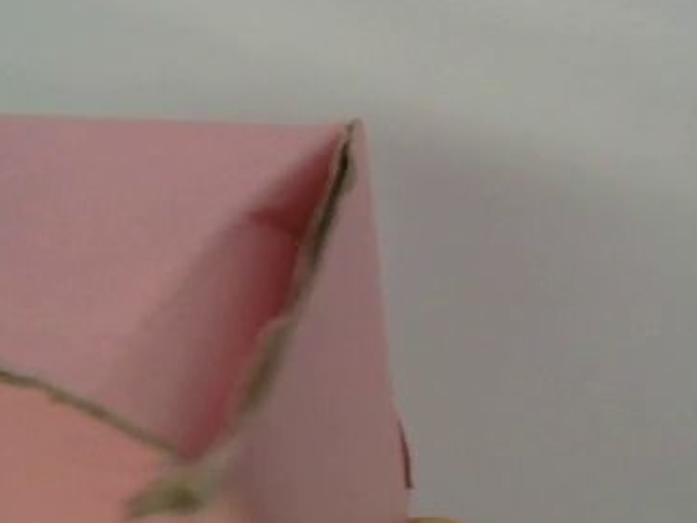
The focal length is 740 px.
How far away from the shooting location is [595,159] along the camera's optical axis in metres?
0.339

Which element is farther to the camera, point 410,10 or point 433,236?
point 410,10

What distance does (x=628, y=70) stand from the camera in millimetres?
369

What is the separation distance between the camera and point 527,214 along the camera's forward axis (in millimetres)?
325

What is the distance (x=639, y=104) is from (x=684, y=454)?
0.174 meters

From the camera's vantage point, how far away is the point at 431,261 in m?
0.314

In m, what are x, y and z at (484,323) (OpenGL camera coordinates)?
(0.055, -0.025, -0.297)

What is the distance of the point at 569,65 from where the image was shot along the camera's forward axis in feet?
1.223

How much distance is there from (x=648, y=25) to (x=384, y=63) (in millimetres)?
141

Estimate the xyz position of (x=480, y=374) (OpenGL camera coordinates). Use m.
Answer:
(0.051, -0.044, -0.285)

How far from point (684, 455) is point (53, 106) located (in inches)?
12.97

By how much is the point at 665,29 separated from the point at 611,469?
241mm

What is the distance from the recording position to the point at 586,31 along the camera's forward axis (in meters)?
0.385

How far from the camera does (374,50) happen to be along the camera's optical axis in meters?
0.387

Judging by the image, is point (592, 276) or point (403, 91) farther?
point (403, 91)

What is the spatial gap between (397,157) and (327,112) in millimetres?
45

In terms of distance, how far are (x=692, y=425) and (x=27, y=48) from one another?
0.373m

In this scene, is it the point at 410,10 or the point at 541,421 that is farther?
the point at 410,10

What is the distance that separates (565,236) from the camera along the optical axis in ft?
1.040

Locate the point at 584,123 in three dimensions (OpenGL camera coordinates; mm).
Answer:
(113, 66, -351)

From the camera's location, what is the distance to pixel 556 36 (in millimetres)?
384
